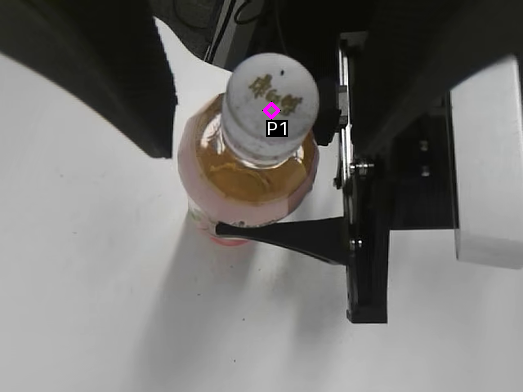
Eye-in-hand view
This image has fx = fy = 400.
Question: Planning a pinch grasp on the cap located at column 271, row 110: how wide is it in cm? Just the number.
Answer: 2.8

